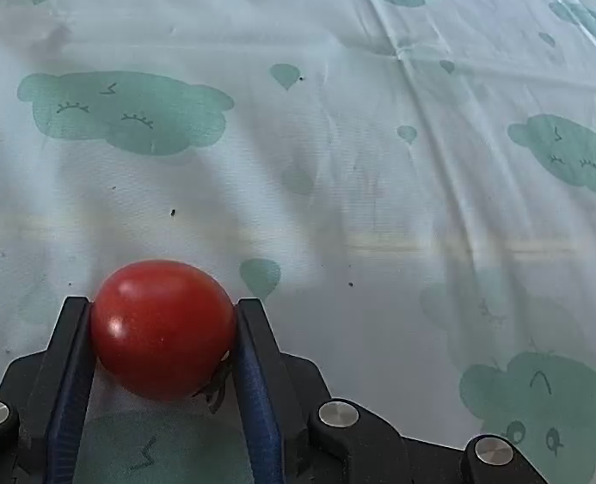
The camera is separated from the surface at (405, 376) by 0.136 m.
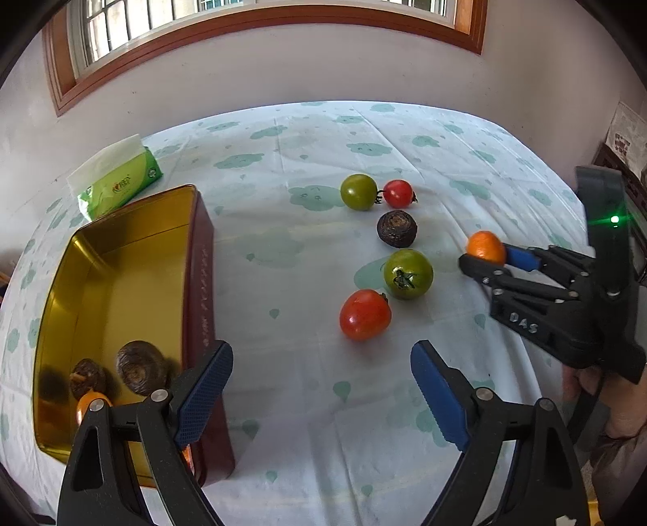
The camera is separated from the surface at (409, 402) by 0.141 m.
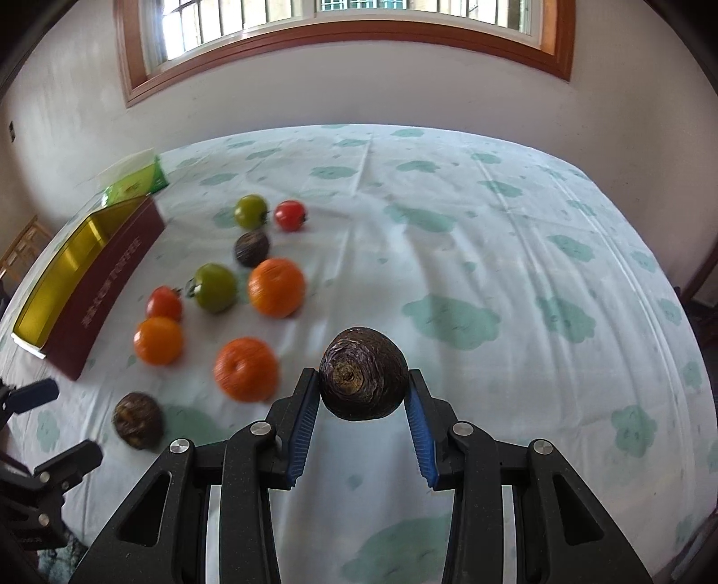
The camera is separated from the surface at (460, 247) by 0.236 m.
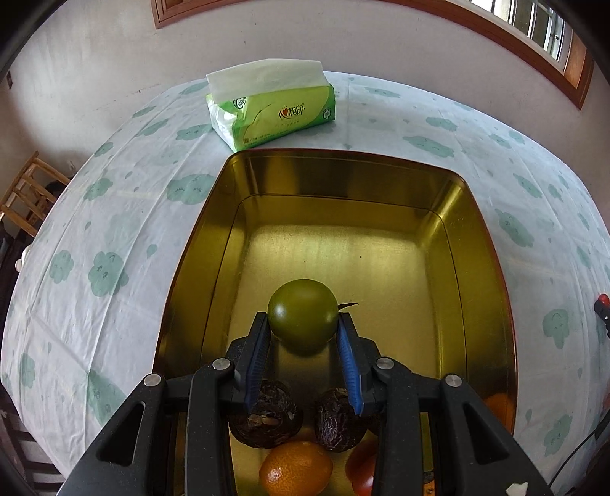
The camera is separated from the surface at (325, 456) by 0.082 m.
